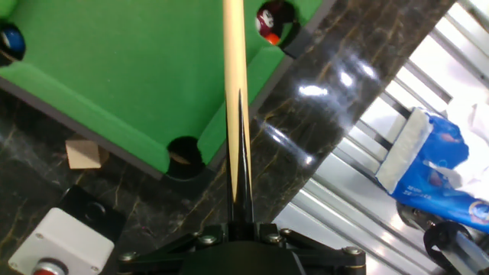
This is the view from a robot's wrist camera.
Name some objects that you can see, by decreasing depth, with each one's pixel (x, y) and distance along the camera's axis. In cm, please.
1. small wooden block: [82, 153]; 34.9 cm
2. green mini pool table: [142, 76]; 29.2 cm
3. maroon striped billiard ball: [264, 21]; 28.8 cm
4. blue billiard ball: [12, 38]; 27.5 cm

